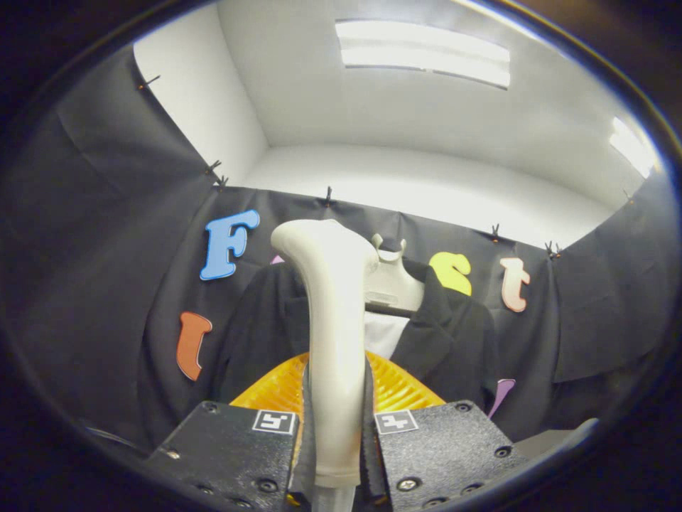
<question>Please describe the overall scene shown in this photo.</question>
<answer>A gripper holds a cream-white, curved-headed object upright in front of a dark jacket displayed on a pale mannequin form. Behind it, black fabric is clipped up as a backdrop and decorated with colourful letters, including a blue F and a pink t. Above the fabric, white walls and a ceiling with bright light panels are visible.</answer>
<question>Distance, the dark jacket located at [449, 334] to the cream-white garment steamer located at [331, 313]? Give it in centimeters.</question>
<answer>21.0</answer>
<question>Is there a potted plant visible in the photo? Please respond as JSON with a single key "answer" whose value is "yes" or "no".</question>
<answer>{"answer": "no"}</answer>
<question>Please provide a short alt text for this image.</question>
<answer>A gripper holds a cream-white object before a dark jacket and a black backdrop with colourful letters.</answer>
